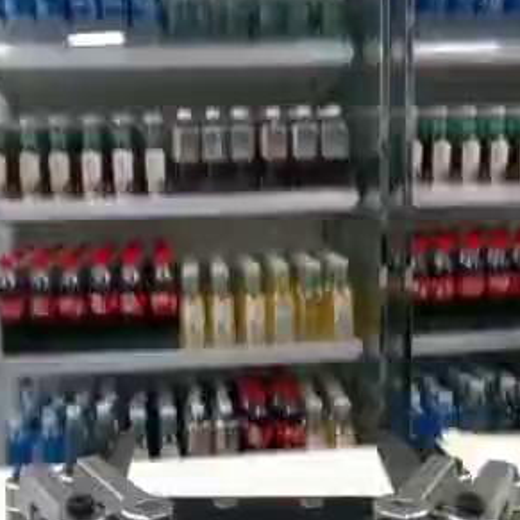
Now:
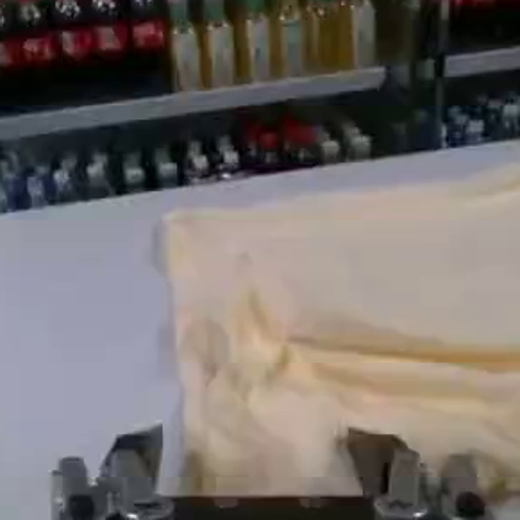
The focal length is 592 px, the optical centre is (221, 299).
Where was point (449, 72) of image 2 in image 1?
[415, 351]
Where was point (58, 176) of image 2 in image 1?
[70, 408]
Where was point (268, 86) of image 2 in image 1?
[262, 350]
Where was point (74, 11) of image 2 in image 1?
[105, 279]
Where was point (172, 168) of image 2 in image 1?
[172, 413]
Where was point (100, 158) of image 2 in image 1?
[111, 395]
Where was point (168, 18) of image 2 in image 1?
[181, 291]
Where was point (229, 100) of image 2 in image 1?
[226, 359]
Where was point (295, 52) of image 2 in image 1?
[286, 324]
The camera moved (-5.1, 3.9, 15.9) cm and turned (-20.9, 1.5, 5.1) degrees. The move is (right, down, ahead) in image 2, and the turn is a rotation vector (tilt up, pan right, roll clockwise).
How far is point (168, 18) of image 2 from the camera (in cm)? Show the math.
In image 1: (181, 291)
Lens distortion: small
Without the rotation = (181, 291) rotated by (20.9, -1.5, -5.1) degrees = (151, 69)
Parallax in y = 69 - 18 = 51 px
Pixels from centre = 69 - 299 = -230 px
Depth = (focal length × move down - pixels from centre × move ahead) / parallax = (592 × 3.9 - (-230) × 15.9) / 51 = (2308.8 - (-3657)) / 51 = 5965.8 / 51 = 117.0 cm
